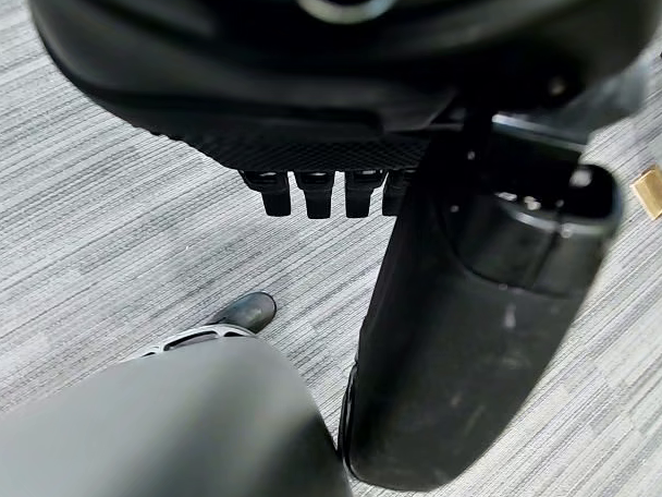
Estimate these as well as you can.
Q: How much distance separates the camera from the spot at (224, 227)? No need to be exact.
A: Approx. 610 mm
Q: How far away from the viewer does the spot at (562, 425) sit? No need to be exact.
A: Approx. 664 mm
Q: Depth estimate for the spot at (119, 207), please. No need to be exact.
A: Approx. 588 mm
